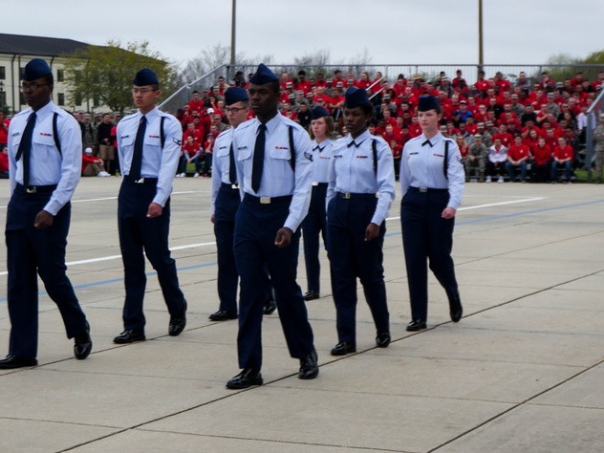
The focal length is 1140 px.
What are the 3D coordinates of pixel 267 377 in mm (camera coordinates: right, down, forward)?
(-224, 973, 7345)

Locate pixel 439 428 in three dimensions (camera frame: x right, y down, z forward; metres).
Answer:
(0.71, 1.05, 5.99)

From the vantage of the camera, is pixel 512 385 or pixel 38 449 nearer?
pixel 38 449

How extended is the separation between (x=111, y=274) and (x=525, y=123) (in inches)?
932

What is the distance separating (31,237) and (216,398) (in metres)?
1.80

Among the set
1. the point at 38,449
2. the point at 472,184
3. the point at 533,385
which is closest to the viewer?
the point at 38,449

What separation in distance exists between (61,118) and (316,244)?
3697mm

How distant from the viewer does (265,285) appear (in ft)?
23.1

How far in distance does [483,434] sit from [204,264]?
835 centimetres

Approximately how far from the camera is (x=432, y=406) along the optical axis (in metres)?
6.50

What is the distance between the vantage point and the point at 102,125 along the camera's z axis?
123ft

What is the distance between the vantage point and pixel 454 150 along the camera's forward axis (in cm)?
924

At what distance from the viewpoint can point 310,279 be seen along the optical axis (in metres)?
11.0

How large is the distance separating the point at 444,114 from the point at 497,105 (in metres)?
1.69

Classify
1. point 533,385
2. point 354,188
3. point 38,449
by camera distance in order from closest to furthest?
point 38,449 < point 533,385 < point 354,188

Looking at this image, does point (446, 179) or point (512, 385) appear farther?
point (446, 179)

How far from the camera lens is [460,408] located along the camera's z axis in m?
6.45

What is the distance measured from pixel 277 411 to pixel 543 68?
3346 cm

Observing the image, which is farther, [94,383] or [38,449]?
[94,383]

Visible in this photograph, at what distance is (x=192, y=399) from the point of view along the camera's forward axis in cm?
670

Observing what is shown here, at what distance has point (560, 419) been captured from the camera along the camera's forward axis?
6188 millimetres

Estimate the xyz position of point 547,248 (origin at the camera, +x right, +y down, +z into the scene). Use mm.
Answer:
(3290, 302, 15508)

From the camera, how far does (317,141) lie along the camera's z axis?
1062cm
